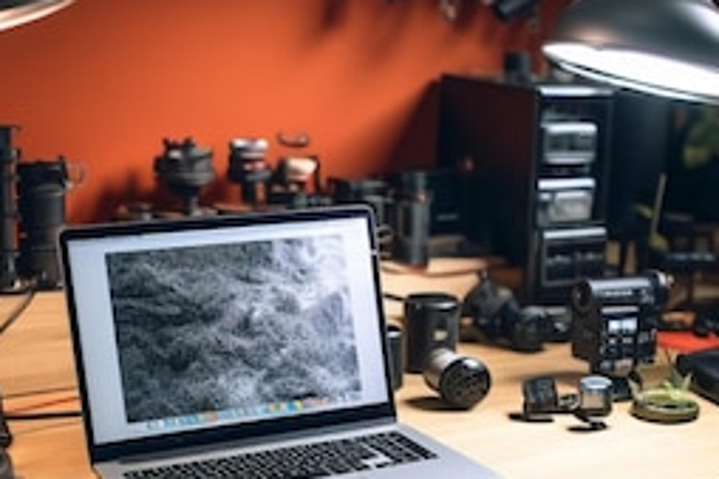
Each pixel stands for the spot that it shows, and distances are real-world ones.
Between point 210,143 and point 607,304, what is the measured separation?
0.81 meters

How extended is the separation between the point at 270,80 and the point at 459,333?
24.2 inches

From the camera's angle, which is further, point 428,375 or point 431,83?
point 431,83

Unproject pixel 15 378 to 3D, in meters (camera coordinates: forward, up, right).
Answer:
(1.88, -0.20, -0.50)

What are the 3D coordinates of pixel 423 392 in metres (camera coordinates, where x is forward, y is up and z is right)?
(1.96, -0.23, 0.10)

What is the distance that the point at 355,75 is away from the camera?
254 cm

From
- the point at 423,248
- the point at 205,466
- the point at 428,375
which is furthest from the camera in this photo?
the point at 423,248

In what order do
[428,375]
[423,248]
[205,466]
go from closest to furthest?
[205,466] < [428,375] < [423,248]

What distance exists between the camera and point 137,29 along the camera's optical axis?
229cm

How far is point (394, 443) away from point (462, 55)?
119cm

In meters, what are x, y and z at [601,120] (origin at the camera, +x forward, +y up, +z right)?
(2.41, 0.22, 0.44)

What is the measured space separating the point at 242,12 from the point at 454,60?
1.61ft

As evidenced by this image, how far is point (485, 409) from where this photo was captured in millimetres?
1893

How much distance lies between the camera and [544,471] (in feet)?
5.42

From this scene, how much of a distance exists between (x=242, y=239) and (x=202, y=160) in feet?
1.71

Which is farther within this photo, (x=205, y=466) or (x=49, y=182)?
(x=49, y=182)

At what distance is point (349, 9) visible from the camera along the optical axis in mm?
2526

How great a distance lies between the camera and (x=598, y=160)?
2443 mm

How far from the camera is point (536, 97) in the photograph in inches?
91.4

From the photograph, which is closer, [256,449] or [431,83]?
[256,449]

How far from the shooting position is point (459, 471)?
5.26ft

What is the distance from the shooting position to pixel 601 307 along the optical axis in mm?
2009

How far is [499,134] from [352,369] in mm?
808
